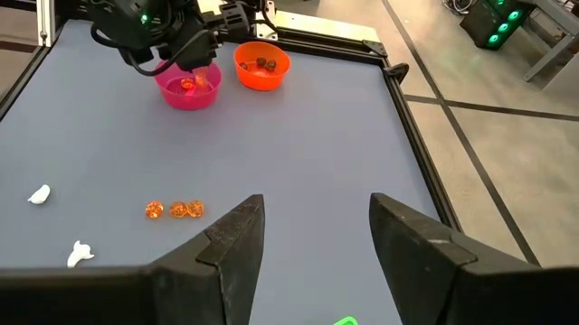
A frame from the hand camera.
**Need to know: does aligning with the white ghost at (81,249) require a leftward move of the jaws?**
Yep.

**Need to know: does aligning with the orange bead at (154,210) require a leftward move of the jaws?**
Yep.

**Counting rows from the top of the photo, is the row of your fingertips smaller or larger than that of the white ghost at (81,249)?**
Smaller.

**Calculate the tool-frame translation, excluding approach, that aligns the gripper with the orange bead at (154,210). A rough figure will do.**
Left by 0.19 m, down by 0.15 m.

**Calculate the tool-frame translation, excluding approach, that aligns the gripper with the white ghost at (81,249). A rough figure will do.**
Left by 0.26 m, down by 0.17 m.

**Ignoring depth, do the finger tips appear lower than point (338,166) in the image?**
Yep.

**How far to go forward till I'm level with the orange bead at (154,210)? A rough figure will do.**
Approx. 0.26 m.

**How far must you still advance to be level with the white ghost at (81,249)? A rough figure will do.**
Approx. 0.20 m.

